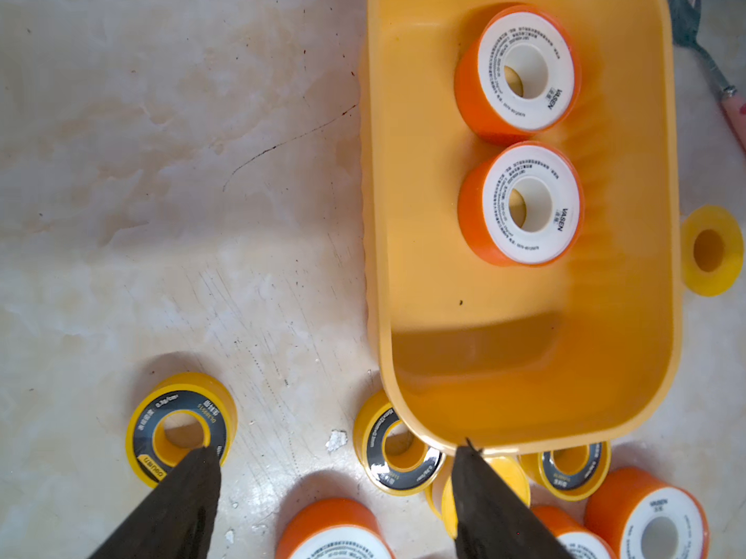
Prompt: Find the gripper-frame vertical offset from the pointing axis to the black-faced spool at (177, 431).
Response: 0.077 metres down

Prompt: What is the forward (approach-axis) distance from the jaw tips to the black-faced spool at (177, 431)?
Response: About 0.078 metres

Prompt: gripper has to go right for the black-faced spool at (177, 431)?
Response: No

